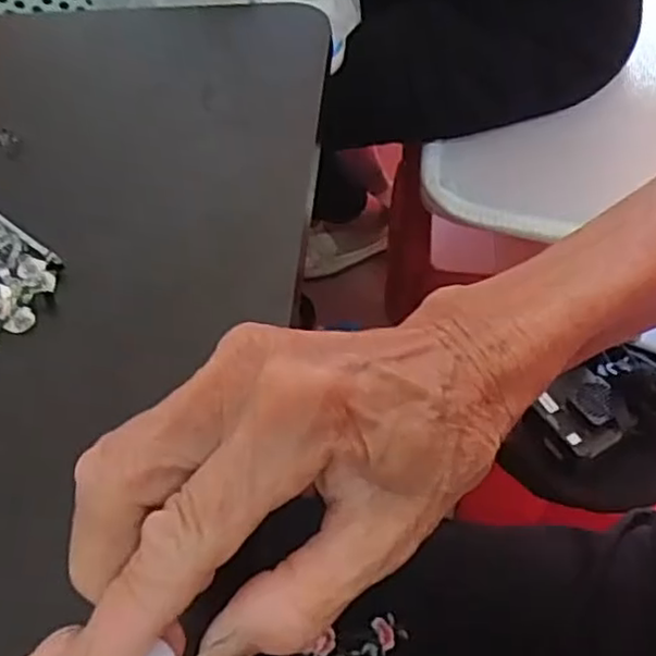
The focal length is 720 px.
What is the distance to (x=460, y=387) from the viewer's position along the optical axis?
20.6 cm

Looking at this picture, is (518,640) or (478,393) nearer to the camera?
(478,393)

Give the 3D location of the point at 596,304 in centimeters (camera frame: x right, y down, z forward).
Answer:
(8.9, -0.8, 23.4)

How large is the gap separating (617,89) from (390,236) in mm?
546

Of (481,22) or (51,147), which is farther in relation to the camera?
(481,22)

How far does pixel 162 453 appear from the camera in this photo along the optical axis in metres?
0.185

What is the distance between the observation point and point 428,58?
33.08 inches

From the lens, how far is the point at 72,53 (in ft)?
1.753

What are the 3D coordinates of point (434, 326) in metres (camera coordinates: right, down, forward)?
(0.033, 0.000, 0.224)

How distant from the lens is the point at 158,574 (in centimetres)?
17.5

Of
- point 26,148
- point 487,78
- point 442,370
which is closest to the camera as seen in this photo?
point 442,370

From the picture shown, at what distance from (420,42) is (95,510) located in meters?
0.762

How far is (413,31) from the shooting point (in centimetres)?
81.7

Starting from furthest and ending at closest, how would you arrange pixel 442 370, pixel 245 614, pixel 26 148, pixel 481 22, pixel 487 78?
pixel 487 78 > pixel 481 22 > pixel 26 148 > pixel 442 370 > pixel 245 614

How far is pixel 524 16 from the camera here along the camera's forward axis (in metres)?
0.760

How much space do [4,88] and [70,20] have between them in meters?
0.115

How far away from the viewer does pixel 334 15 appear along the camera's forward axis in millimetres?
563

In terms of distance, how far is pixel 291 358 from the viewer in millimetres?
184

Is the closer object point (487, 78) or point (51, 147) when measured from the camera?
point (51, 147)

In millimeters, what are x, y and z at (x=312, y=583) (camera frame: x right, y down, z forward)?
(-4, 65, 188)

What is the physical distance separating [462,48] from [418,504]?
2.410 ft

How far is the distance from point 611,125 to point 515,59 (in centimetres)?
13.6

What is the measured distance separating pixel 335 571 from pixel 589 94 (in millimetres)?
819
